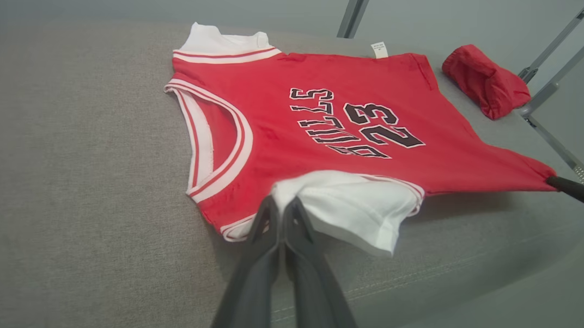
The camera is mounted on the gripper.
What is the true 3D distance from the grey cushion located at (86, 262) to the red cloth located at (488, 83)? roughly 62 cm
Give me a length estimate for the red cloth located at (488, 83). roughly 15 cm
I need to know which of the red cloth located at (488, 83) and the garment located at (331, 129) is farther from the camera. the red cloth
